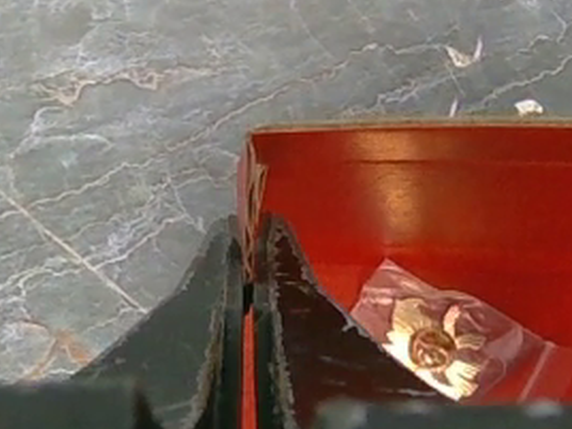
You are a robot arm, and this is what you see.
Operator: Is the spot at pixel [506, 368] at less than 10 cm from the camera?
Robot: no
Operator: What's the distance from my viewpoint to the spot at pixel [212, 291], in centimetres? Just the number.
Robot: 11.1
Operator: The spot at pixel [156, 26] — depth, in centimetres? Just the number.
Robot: 24.3
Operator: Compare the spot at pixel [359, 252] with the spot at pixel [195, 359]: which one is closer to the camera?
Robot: spot at pixel [195, 359]
